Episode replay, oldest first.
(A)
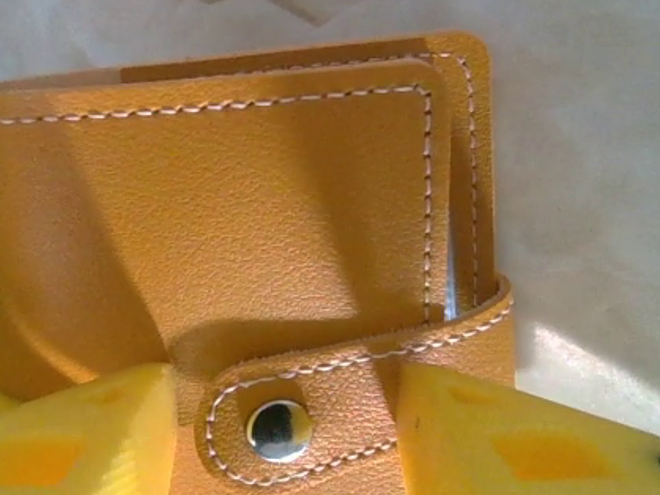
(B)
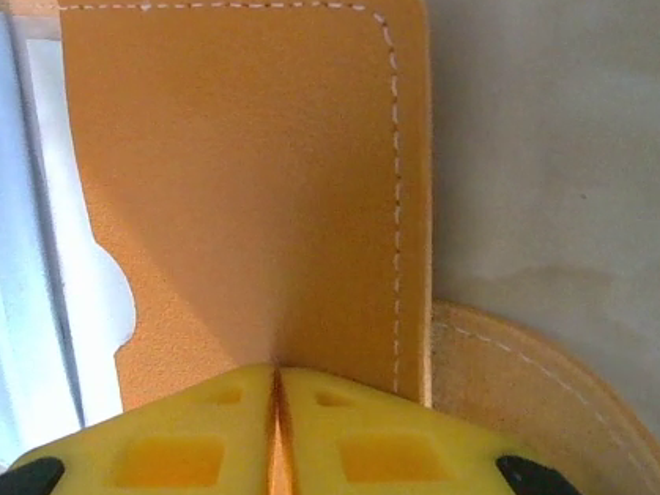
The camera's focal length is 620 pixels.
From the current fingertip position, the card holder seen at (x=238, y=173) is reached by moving 1 centimeter left, 4 centimeters up and 0 centimeters forward.
